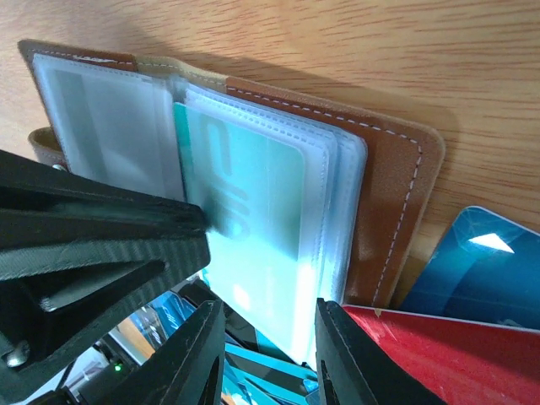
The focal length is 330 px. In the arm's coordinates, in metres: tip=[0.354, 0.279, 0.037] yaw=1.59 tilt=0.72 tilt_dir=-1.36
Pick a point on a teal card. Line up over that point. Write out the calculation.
Teal card: pixel (242, 175)
Spot straight below the gripper: (296, 291)
Offset right in the picture ≈ -0.020 m
Offset up in the picture ≈ 0.033 m
Picture right, in the arm's axes = (cos(yaw), sin(yaw)) = (cos(1.59), sin(1.59)) = (-0.019, 1.000)
Picture up, in the arm's axes = (-sin(yaw), cos(yaw)) = (-1.000, -0.019)
Move = offset right * picture right + offset up * picture up = -0.020 * (-0.019, 1.000) + 0.033 * (-1.000, -0.019) = (-0.033, -0.021) m
New position = tip + move = (0.354, 0.279) + (-0.033, -0.021) = (0.321, 0.258) m
Distance to move = sqrt((-0.033)^2 + (-0.021)^2) = 0.039 m
Lined up before moving (within 0.02 m)? 0.039 >= 0.02, so no
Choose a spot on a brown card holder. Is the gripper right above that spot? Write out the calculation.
Brown card holder: pixel (406, 151)
Spot straight below the gripper: (296, 291)
Offset right in the picture ≈ 0.020 m
Offset up in the picture ≈ 0.051 m
Picture right, in the arm's axes = (cos(yaw), sin(yaw)) = (cos(1.59), sin(1.59)) = (-0.019, 1.000)
Picture up, in the arm's axes = (-sin(yaw), cos(yaw)) = (-1.000, -0.019)
Move = offset right * picture right + offset up * picture up = 0.020 * (-0.019, 1.000) + 0.051 * (-1.000, -0.019) = (-0.051, 0.019) m
New position = tip + move = (0.354, 0.279) + (-0.051, 0.019) = (0.303, 0.298) m
Distance to move = sqrt((-0.051)^2 + 0.019^2) = 0.054 m
Lined up (within 0.02 m)? 0.054 >= 0.02, so no
